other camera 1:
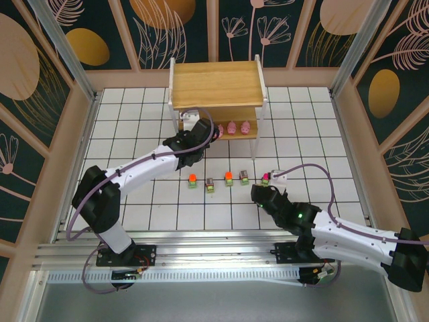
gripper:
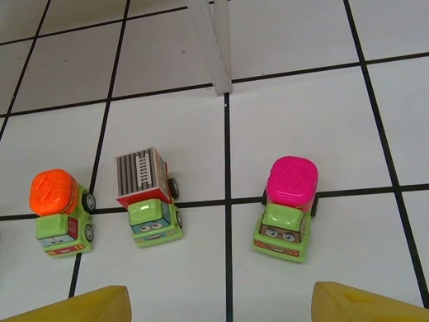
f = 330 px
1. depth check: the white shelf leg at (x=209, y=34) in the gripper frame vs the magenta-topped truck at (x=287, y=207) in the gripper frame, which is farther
The white shelf leg
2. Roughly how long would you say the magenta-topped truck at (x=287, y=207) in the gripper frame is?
6 centimetres
